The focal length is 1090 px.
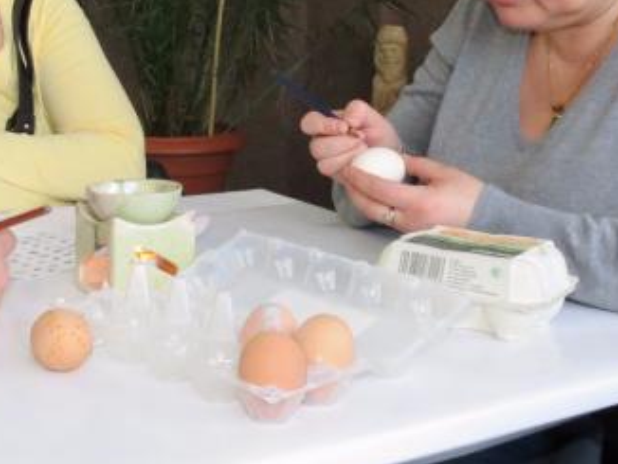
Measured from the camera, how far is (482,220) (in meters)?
1.24

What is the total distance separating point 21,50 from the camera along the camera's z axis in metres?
1.96

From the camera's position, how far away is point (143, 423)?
0.83 metres

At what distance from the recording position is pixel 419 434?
0.85m

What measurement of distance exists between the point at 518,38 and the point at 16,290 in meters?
0.83

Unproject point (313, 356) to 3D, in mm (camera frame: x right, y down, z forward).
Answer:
(2, 102, 910)

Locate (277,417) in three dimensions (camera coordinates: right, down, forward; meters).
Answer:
(-0.03, 0.14, 0.85)

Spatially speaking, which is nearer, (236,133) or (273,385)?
(273,385)

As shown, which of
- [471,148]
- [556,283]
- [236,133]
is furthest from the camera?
[236,133]

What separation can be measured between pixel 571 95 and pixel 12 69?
1.01 metres

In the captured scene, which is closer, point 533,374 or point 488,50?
point 533,374

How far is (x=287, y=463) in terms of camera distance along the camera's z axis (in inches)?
30.9

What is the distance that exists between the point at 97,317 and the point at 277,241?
1.01 feet

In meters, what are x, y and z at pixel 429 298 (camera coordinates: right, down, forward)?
(0.11, 0.06, 1.06)

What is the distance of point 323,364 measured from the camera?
0.90 metres

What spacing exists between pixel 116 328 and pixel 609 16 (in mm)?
822

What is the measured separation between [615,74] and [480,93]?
0.27 metres

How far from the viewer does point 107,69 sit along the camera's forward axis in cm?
205

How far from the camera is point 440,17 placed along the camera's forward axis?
15.7ft

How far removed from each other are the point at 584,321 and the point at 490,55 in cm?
60

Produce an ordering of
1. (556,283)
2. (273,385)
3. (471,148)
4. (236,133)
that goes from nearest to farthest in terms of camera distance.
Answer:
(273,385)
(556,283)
(471,148)
(236,133)

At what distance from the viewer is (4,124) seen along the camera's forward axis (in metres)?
1.95

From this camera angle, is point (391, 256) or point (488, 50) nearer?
point (391, 256)
